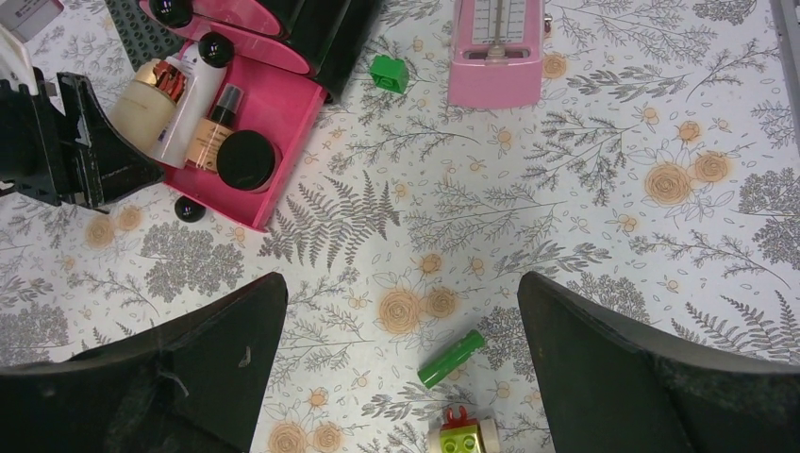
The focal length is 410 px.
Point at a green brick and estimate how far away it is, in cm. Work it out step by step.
Position in the image: (387, 70)
Edge pixels: (370, 68), (408, 78)
Apparent size = sqrt((408 - 370)^2 + (78 - 68)^2) = 39 px
True size ≈ 4.0 cm
Distance = focal length * true size / apparent size = 410 * 4.0 / 39 = 42.1 cm
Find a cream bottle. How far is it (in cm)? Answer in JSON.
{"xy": [142, 110], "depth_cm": 36.9}
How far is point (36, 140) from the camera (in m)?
0.29
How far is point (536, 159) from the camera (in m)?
0.40
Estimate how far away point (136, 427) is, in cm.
6.7
